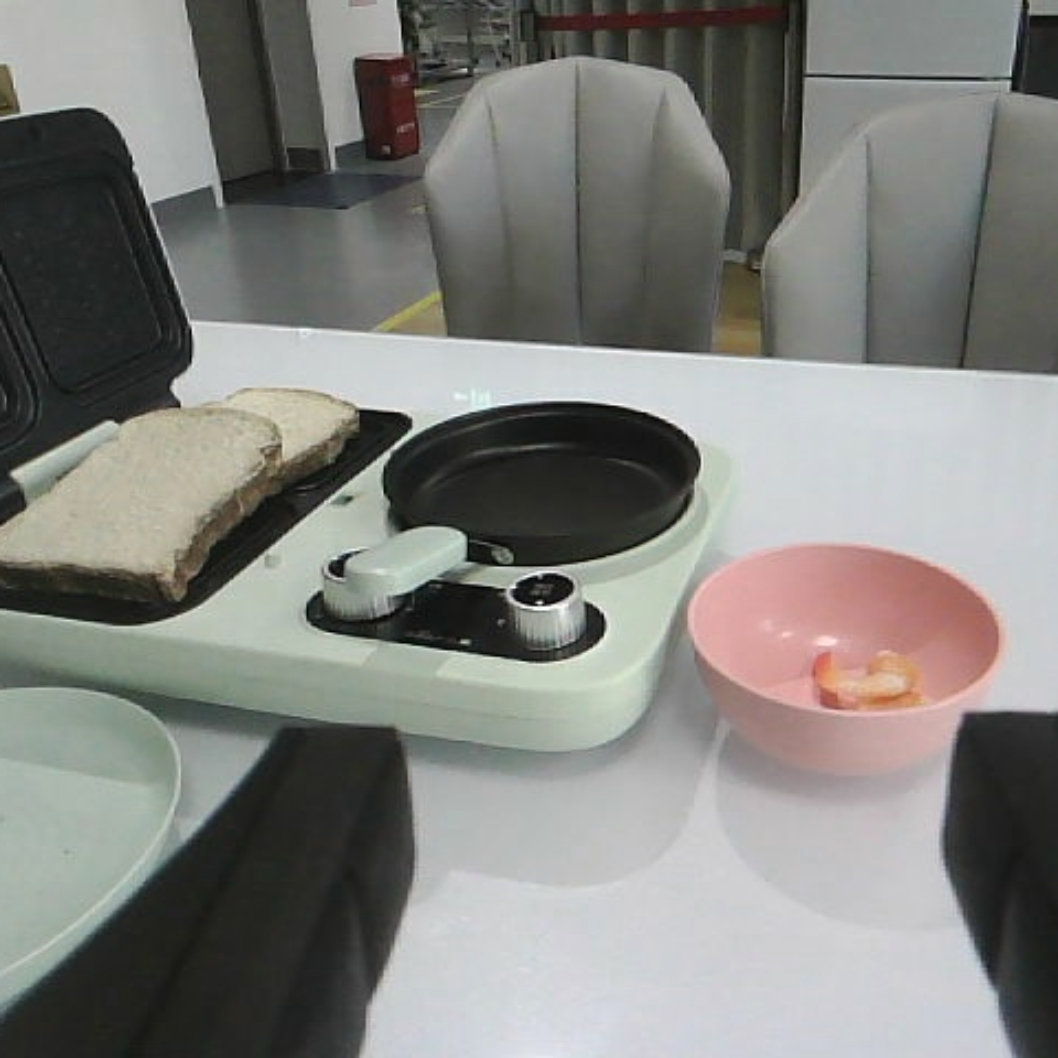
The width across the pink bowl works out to 12.3 centimeters.
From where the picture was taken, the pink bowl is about 51.2 centimeters away.
